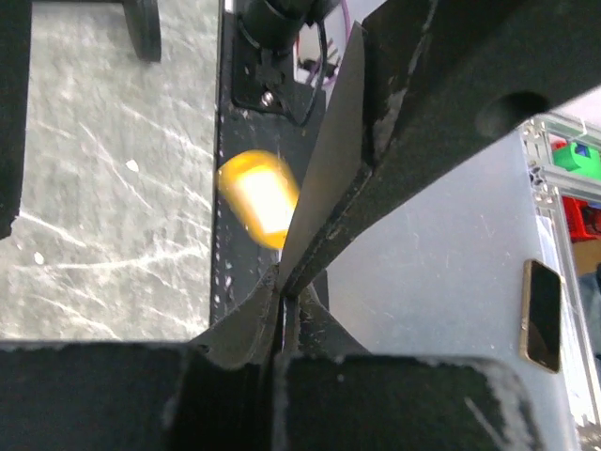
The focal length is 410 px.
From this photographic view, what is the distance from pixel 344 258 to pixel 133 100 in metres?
0.26

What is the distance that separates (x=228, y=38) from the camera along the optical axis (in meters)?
0.44

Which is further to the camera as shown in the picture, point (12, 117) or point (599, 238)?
point (599, 238)

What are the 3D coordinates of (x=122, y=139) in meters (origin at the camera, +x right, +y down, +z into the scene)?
(-0.159, -0.077, 0.364)

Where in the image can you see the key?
(260, 197)

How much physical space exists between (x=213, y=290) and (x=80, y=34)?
263 millimetres

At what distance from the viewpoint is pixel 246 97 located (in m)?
0.42

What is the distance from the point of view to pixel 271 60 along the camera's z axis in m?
0.45

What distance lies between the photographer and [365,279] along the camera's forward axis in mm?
441

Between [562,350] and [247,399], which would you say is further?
[562,350]

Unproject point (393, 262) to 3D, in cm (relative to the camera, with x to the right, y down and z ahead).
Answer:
(10.8, 4.3, 46.6)

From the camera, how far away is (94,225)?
33.5 cm

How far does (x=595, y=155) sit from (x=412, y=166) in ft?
2.93

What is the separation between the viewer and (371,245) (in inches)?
17.96

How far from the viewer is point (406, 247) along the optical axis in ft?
1.57

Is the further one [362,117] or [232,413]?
[362,117]

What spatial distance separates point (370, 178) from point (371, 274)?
0.39 meters

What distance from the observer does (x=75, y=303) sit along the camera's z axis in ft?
1.03
